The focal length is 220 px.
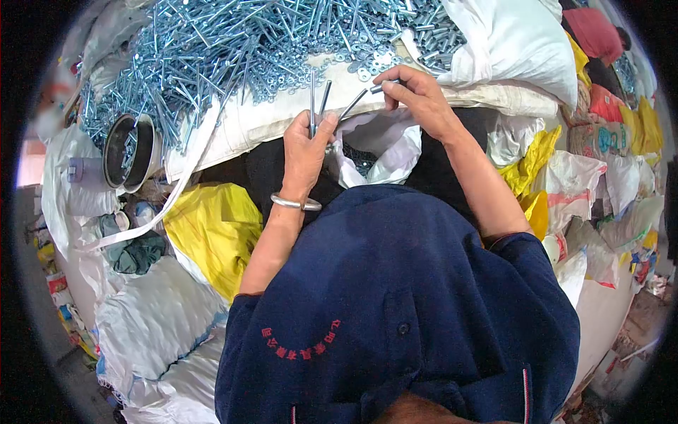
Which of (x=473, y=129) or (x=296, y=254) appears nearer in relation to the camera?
(x=296, y=254)

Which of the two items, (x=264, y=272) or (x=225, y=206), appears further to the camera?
(x=225, y=206)

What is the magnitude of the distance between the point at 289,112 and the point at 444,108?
275 mm

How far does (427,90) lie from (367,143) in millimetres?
644

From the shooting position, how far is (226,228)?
45.3 centimetres

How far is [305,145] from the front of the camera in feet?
0.956

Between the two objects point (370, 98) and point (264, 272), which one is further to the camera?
point (370, 98)

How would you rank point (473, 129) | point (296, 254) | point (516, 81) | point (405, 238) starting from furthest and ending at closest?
point (473, 129) > point (516, 81) > point (296, 254) > point (405, 238)

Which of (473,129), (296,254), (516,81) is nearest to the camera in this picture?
(296,254)

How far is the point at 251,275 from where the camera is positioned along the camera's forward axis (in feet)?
1.038

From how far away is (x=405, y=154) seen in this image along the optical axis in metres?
0.542

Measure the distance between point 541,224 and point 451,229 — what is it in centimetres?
50.6

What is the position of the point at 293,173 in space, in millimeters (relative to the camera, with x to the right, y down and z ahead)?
(-79, -51, 297)

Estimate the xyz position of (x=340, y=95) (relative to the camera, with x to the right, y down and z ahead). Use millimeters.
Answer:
(-18, -220, 379)

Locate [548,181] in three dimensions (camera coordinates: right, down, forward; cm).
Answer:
(70.4, -9.9, 52.4)

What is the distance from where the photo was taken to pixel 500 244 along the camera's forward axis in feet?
0.861

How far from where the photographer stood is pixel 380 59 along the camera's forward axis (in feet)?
1.169

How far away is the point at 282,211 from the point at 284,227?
2.5 cm

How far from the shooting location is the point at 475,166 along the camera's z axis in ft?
0.877

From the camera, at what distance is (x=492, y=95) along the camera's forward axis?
0.370 m

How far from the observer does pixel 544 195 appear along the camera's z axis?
0.456 m

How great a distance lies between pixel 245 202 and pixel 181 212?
0.212 m

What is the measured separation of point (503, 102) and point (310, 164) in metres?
0.466
